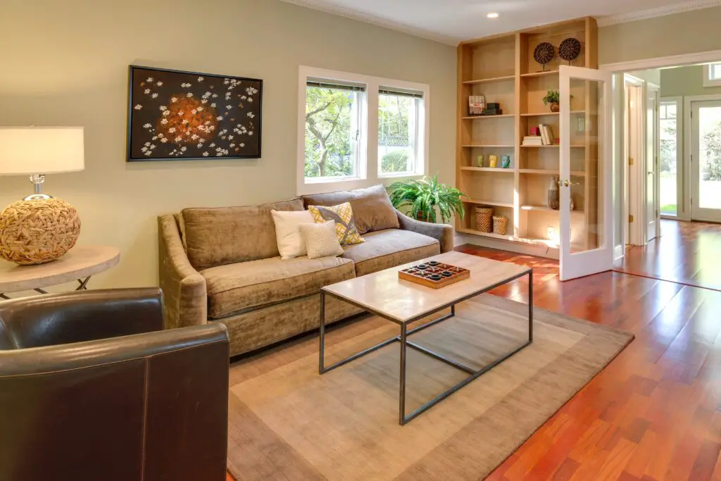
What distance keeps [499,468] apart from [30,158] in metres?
2.61

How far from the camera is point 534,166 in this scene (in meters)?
5.50

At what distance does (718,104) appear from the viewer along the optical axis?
726cm

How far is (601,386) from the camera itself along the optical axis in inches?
98.2

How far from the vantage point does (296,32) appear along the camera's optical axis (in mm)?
3996

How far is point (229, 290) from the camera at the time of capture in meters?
2.71

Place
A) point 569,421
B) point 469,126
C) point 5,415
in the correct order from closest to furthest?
point 5,415 → point 569,421 → point 469,126

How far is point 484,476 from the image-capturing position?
182 cm

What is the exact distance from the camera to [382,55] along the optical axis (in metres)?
4.77

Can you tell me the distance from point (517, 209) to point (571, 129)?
1.17m

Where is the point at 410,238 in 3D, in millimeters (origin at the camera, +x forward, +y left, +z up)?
(4035, -446, 19)

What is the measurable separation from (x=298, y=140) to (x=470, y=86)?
9.48 ft

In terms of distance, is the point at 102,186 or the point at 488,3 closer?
the point at 102,186

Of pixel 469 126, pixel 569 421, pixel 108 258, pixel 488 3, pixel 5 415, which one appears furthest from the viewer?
pixel 469 126

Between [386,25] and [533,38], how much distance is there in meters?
1.88

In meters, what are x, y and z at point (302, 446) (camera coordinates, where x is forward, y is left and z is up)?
(2.02, 0.26, -0.91)

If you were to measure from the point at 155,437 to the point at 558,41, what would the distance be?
5.56m

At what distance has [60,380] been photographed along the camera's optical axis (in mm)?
1199

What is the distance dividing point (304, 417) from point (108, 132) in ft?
7.55

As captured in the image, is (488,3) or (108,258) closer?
(108,258)

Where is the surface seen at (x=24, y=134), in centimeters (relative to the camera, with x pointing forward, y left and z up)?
(223, 165, 52)

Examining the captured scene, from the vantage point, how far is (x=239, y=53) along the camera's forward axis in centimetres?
365

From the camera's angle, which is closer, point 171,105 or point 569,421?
point 569,421
